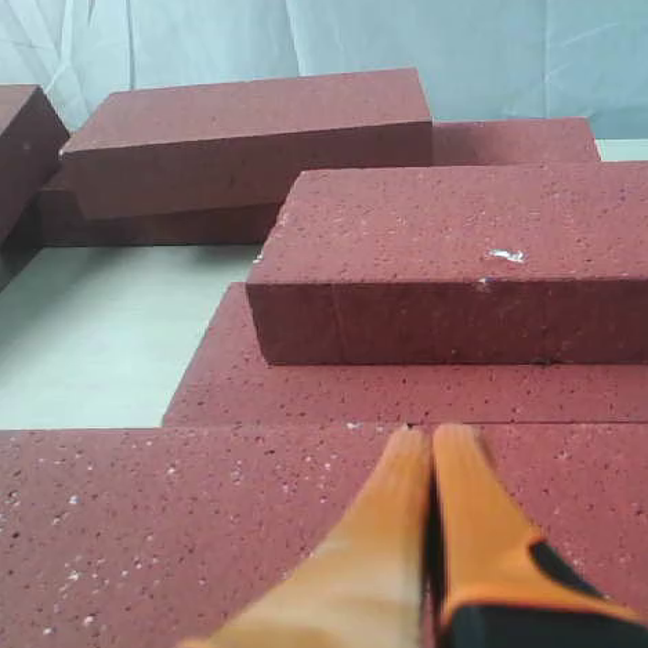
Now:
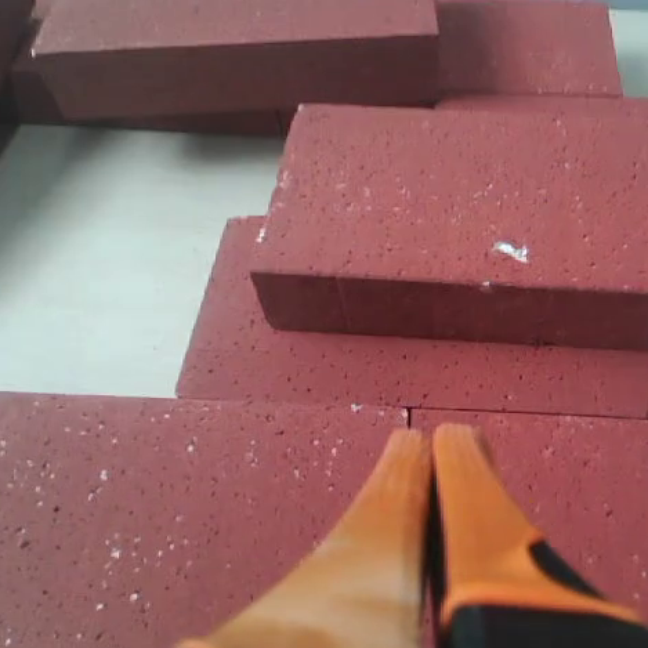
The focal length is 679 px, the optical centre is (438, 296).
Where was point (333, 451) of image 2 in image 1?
[326, 465]
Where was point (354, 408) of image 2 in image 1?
[350, 426]
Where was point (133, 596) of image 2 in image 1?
[87, 619]
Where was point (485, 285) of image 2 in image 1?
[482, 282]
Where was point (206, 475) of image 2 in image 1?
[185, 495]
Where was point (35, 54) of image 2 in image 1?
[64, 153]
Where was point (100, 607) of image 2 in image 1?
[47, 631]
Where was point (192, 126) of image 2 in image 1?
[204, 235]
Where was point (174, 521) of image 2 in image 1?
[145, 541]
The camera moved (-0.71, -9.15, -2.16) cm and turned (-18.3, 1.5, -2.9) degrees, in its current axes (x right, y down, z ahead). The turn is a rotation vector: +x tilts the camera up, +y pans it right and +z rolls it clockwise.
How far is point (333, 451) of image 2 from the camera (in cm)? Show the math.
Same point in image 1: (326, 465)
Lens distortion: small
With the camera's turn undone = (326, 465) rotated by (18.3, -1.5, 2.9) degrees = (308, 239)
Disparity in y = 239 − 451 = -212 px
Pixels from centre = 239 − 296 = -57 px
Depth = (focal length × move down − pixels from centre × move ahead) / disparity = (679 × (-9.15) − (-57) × (-2.16)) / (-212) = (-6212.85 − 123.12) / (-212) = -6335.97 / (-212) = 29.9 cm
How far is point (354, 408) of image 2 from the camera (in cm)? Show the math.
Same point in image 1: (350, 426)
Lens distortion: small
With the camera's turn undone = (350, 426) rotated by (18.3, -1.5, 2.9) degrees = (332, 202)
Disparity in y = 202 − 408 = -206 px
Pixels from centre = 202 − 296 = -94 px
Depth = (focal length × move down − pixels from centre × move ahead) / disparity = (679 × (-9.15) − (-94) × (-2.16)) / (-206) = (-6212.85 − 203.04) / (-206) = -6415.89 / (-206) = 31.1 cm
